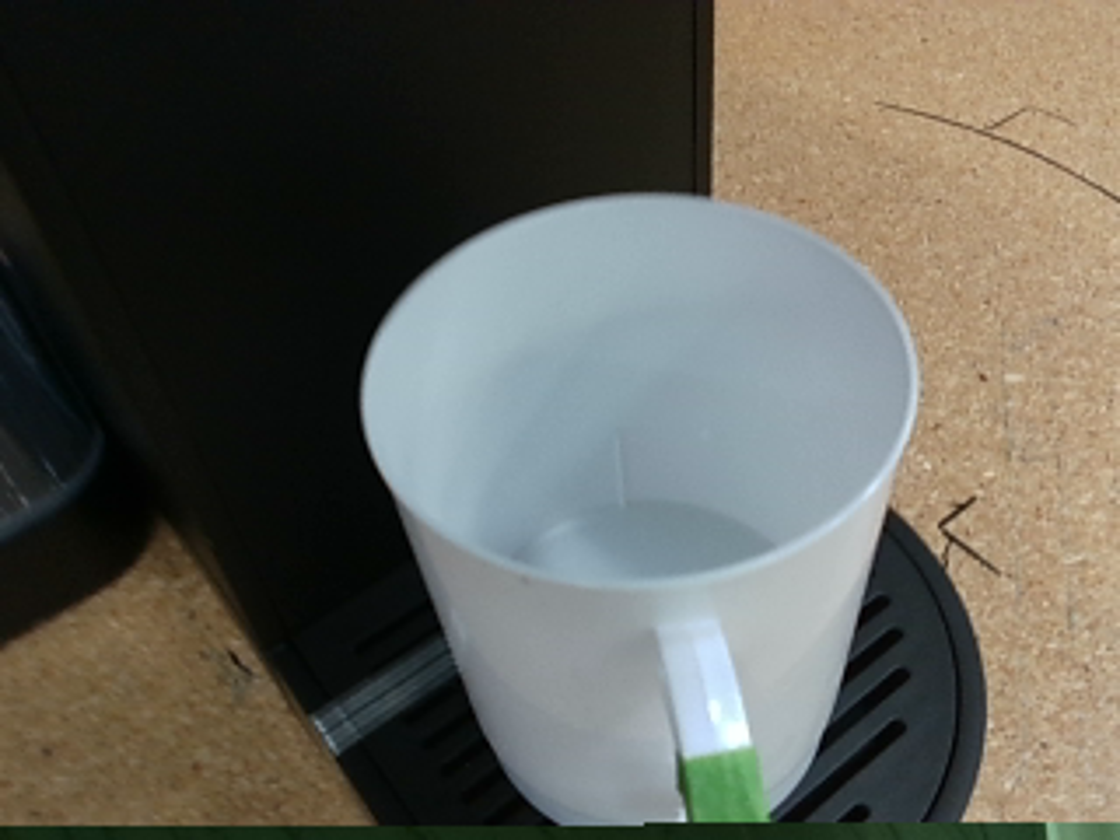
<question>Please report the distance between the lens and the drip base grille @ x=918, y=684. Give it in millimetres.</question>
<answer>196 mm</answer>
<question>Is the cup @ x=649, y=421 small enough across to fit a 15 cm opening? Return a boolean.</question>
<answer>true</answer>
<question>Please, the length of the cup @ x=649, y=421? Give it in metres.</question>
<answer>0.102 m</answer>
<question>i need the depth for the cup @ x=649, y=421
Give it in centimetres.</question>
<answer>19.8 cm</answer>
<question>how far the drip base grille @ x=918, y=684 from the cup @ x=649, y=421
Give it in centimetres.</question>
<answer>6.8 cm</answer>
